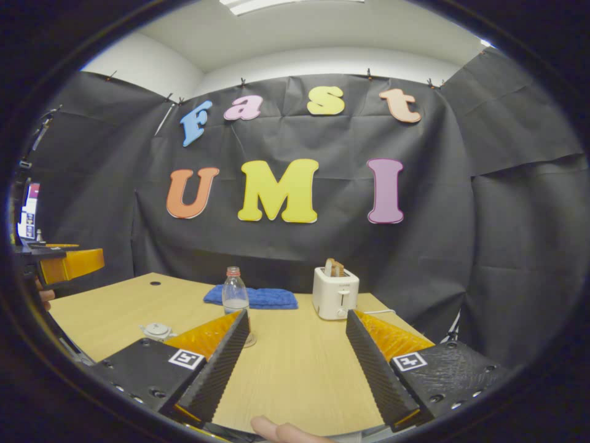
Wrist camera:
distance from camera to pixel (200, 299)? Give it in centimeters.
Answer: Pixel (200, 299) has a depth from the camera of 67.6cm.
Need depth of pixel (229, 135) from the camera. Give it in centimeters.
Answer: In this image, the depth of pixel (229, 135) is roughly 97.0cm.
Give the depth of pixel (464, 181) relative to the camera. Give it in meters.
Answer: Pixel (464, 181) appears at a camera distance of 0.604m.
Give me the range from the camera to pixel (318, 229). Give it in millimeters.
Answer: From the viewpoint of this photo, pixel (318, 229) is 812mm away.
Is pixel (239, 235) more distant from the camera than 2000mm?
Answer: No.
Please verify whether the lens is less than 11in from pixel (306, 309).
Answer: No.
